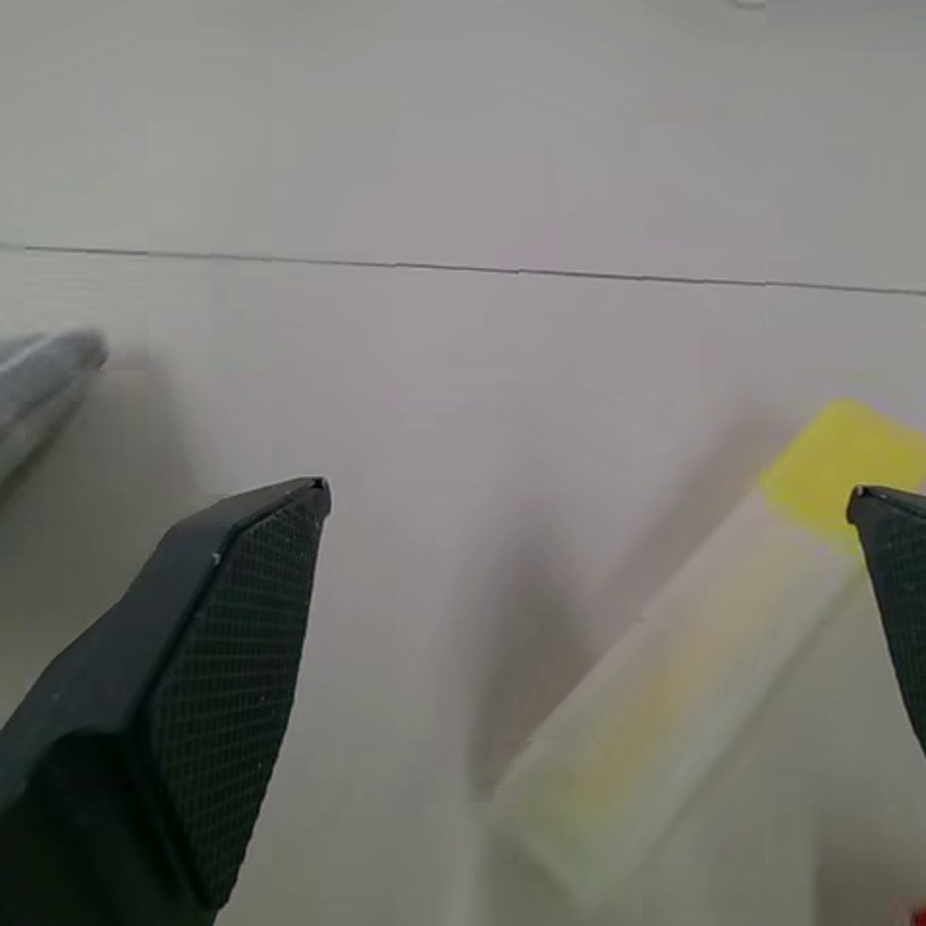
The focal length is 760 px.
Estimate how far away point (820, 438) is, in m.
0.180
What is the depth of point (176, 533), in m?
0.077
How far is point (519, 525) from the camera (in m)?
0.168
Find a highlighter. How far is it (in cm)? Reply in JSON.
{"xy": [712, 647], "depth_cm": 14.6}
